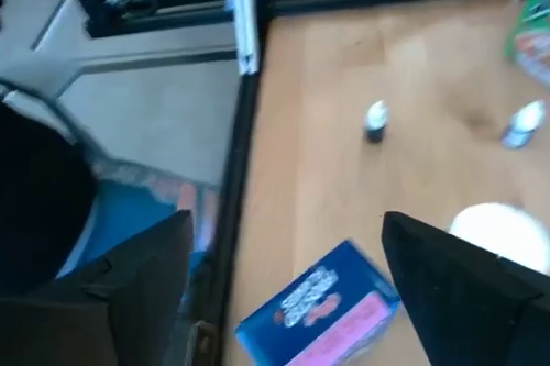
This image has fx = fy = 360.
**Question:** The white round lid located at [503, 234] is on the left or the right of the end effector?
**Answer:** Right

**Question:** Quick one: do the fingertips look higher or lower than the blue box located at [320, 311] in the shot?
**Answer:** Higher

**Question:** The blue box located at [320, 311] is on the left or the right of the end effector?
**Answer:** Right

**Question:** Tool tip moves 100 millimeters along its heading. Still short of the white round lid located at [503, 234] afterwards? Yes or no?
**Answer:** No

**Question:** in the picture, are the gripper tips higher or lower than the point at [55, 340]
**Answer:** Higher

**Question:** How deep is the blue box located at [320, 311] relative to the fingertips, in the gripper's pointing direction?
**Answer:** 0.036 meters

